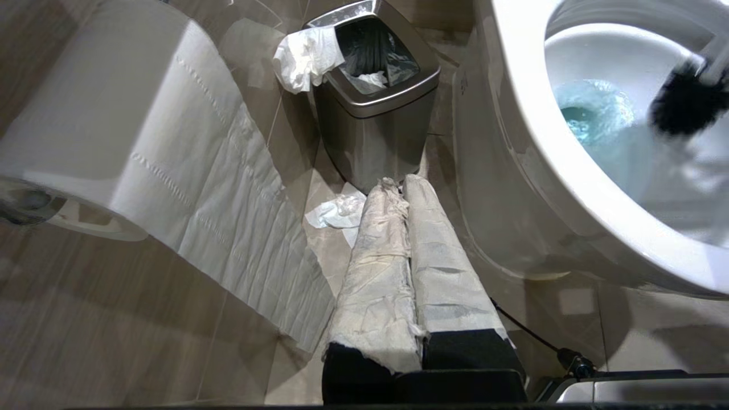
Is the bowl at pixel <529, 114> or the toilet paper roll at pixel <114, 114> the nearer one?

the toilet paper roll

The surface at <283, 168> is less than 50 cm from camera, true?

no

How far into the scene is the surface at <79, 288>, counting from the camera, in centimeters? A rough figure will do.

25 cm

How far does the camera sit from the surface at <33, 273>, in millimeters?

214 mm

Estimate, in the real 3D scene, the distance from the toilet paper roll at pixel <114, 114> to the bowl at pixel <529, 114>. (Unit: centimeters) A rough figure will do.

38 cm

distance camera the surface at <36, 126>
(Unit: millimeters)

143 mm

